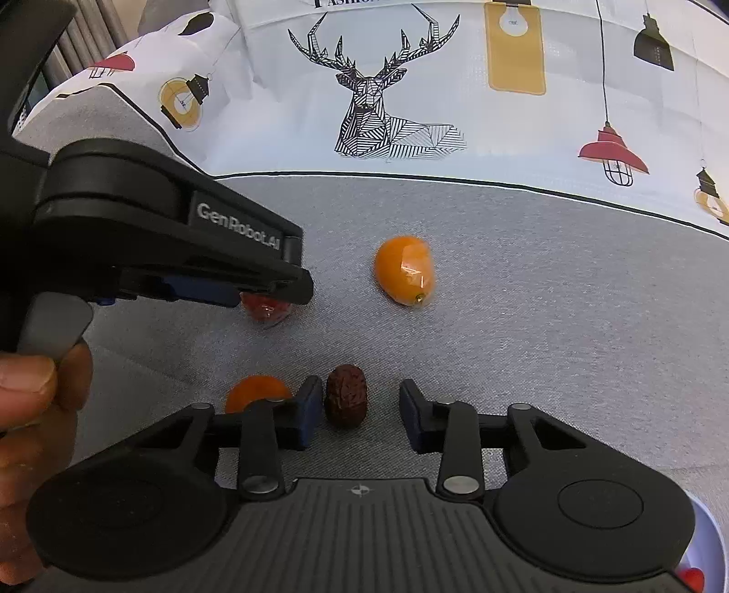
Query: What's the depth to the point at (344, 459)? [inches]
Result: Depth: 6.2 in.
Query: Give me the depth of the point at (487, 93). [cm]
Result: The point at (487, 93) sits about 27.0 cm away.
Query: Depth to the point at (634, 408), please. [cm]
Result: It's roughly 13.8 cm from the lens.
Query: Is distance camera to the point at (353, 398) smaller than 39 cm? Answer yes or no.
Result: yes
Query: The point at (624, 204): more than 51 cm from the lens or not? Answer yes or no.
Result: no
